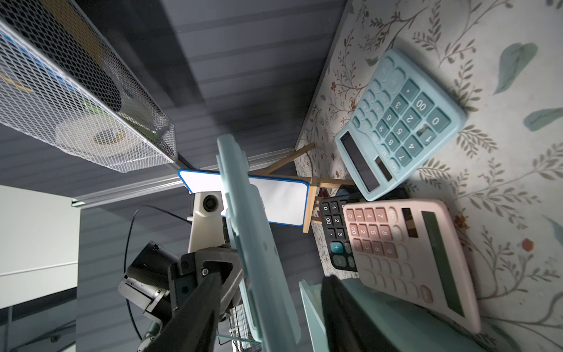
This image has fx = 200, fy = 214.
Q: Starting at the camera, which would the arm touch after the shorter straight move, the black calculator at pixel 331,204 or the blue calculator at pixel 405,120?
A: the blue calculator
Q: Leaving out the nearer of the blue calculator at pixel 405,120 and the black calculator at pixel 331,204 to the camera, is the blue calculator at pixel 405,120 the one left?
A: no
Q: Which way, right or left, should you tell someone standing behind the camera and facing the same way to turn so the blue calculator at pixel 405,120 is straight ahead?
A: right
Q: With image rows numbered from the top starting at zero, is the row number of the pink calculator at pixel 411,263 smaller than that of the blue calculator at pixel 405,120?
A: no
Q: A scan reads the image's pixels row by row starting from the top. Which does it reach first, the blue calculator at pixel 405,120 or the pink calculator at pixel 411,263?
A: the blue calculator
